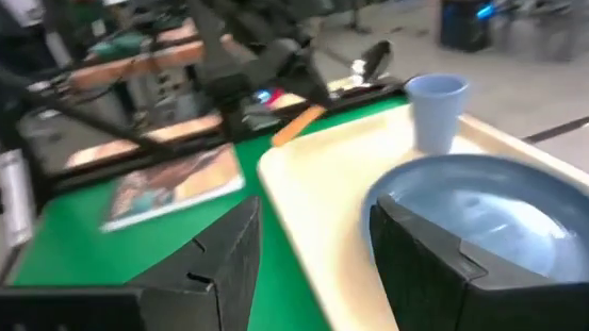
Along the approach direction, how far must the gripper still advance to reach the tray at [320, 171] (millimetres)? Digits only. 404
side-to-side offset of the plate at [495, 200] from fingertips
Use millimetres. Digits only. Positive means right. 241
How far is the plate at [495, 200] from where the picture was taken (millimetres)? Digits only. 423
